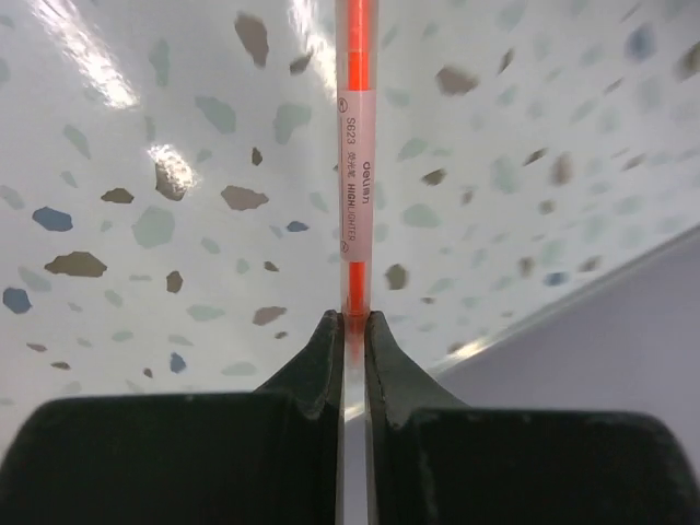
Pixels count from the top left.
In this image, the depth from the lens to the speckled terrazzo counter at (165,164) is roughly 8 inches.
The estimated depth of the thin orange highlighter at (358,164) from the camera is 5 inches.
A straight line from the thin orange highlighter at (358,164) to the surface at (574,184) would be 8 inches long.
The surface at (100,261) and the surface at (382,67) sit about 7 inches from each other.
